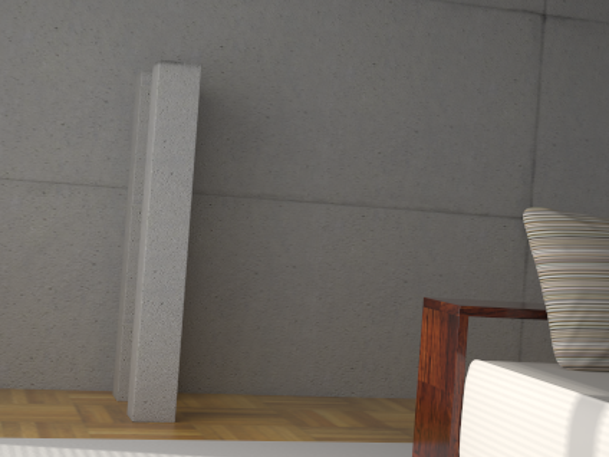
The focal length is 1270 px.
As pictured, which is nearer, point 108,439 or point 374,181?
point 108,439

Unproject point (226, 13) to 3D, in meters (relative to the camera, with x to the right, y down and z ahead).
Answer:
(-0.43, -1.18, 6.99)

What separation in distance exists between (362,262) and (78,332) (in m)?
1.62

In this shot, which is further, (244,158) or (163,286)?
(244,158)

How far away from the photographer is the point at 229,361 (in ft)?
23.2

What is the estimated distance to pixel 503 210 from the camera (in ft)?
24.5

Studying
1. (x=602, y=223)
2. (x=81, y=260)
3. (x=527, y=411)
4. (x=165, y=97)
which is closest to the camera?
(x=527, y=411)

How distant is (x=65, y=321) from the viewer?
22.4ft

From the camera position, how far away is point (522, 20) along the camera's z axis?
7.45 metres

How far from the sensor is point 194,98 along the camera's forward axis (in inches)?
236

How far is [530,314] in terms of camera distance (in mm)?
4910

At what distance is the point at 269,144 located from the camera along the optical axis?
23.2ft

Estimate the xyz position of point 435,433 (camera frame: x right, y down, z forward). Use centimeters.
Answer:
(52, 80, 498)

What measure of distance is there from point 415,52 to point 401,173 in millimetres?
702

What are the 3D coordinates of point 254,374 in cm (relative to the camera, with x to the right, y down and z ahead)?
(-27, 81, 710)

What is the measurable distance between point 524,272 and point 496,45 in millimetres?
1357

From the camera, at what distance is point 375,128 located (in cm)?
724

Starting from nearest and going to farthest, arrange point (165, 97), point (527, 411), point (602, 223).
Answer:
1. point (527, 411)
2. point (602, 223)
3. point (165, 97)

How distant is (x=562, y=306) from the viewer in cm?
471

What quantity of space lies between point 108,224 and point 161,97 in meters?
1.15

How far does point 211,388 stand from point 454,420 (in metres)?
2.45

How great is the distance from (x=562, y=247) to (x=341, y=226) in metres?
2.49

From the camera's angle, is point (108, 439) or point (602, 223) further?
point (108, 439)
